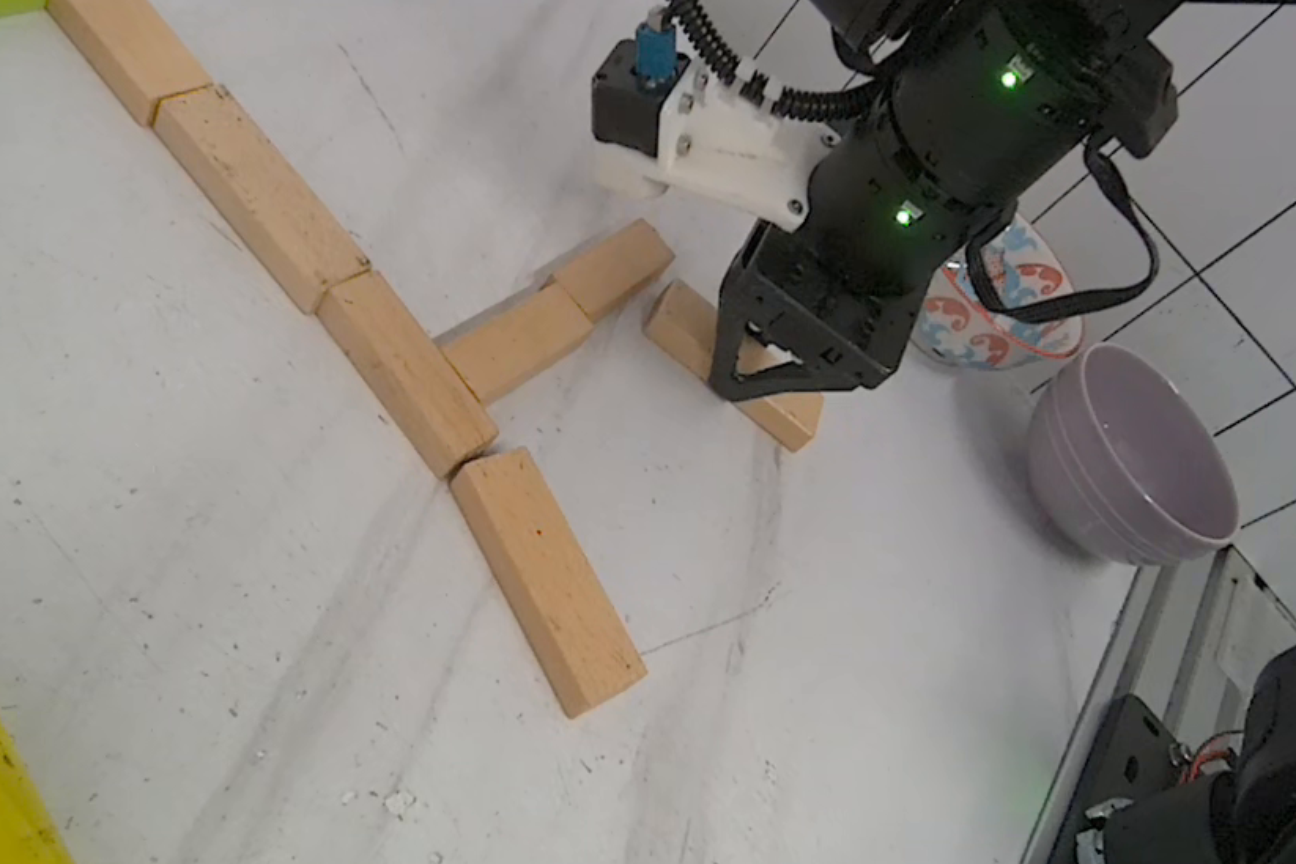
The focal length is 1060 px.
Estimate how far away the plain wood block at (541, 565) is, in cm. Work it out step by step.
Physical size ~ 8.9 cm
Endpoints: (486, 458), (609, 698)
Size in pixels = sqrt((609 - 486)**2 + (698 - 458)**2) = 270 px
Distance = focal length * physical size / size in pixels = 1060 * 8.9 / 270 = 34.9 cm
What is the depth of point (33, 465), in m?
0.309
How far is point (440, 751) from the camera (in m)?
0.331
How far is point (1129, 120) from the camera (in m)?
0.312
